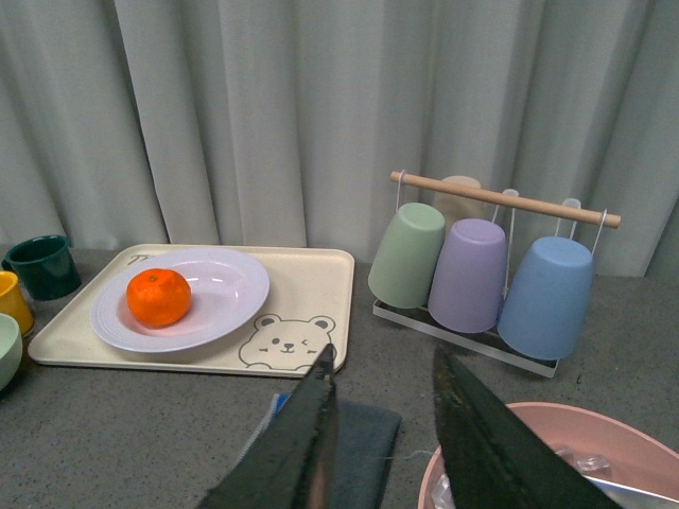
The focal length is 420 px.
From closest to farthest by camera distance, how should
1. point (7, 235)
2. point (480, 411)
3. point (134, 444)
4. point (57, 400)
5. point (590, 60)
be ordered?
point (480, 411)
point (134, 444)
point (57, 400)
point (590, 60)
point (7, 235)

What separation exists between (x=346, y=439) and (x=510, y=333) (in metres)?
0.197

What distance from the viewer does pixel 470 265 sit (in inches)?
16.43

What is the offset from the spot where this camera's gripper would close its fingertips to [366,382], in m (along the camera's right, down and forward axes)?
(0.021, 0.112, 0.364)

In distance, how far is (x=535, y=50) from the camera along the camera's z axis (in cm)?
54.7

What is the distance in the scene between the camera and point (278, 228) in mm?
682

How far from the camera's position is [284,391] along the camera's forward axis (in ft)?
1.490

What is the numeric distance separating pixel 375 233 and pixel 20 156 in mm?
555

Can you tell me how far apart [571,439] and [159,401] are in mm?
388

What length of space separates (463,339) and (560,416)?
0.195 meters

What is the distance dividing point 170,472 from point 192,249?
35.9 centimetres

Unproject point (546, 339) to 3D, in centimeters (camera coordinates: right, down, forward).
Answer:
(20.1, 7.8, 40.8)

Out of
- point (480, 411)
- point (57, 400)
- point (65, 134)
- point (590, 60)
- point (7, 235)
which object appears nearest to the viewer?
point (480, 411)

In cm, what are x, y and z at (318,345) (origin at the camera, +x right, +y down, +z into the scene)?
(-2.6, 10.4, 51.3)

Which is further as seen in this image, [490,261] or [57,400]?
[57,400]

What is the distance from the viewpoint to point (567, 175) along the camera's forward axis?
0.583 m

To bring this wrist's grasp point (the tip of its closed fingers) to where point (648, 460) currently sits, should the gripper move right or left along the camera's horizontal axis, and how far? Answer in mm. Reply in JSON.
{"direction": "right", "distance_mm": 203}

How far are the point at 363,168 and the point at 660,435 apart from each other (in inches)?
17.82

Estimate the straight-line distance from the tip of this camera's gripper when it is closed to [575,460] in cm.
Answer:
29.3

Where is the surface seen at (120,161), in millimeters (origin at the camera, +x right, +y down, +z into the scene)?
(-328, -146, 627)

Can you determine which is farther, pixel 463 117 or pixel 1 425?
pixel 463 117

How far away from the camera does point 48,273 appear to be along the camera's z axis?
1.949 ft

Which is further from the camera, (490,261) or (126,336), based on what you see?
(126,336)

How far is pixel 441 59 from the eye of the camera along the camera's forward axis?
56.0 cm

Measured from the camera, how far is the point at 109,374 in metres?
0.480

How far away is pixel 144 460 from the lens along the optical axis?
0.386m

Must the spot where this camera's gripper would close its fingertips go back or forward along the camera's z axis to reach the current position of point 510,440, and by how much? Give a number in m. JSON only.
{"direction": "back", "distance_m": 0.032}
